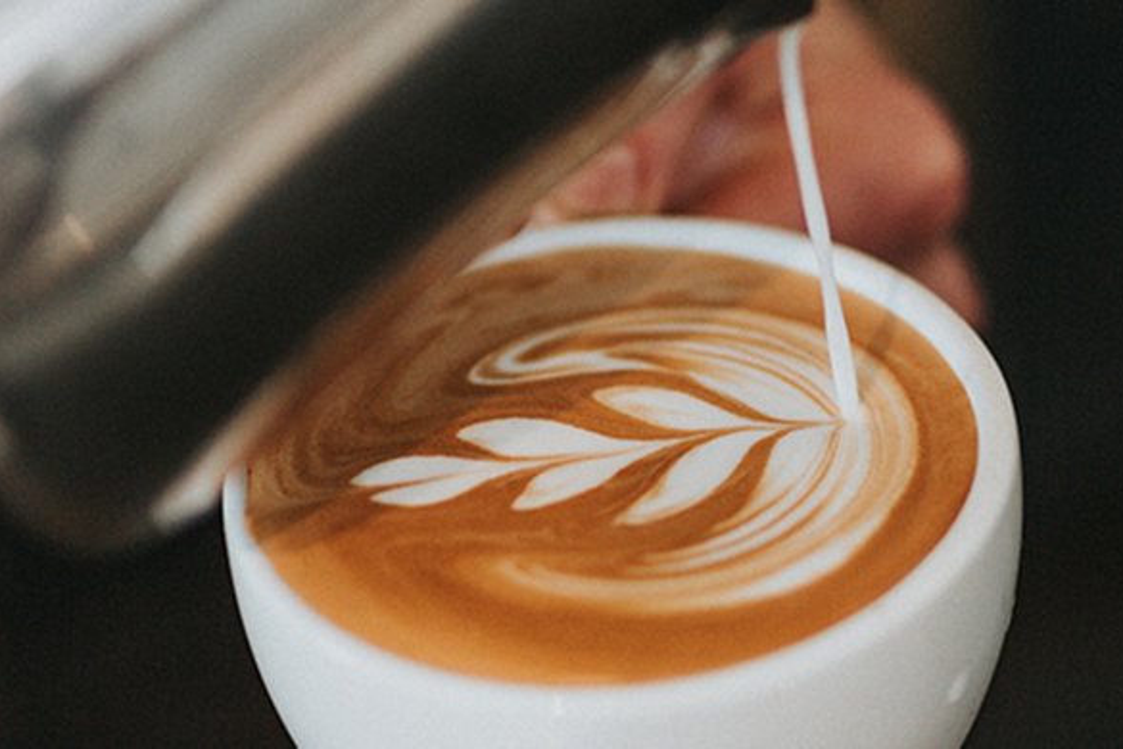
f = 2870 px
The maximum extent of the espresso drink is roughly 0.091 m.
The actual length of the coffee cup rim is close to 0.094 m.
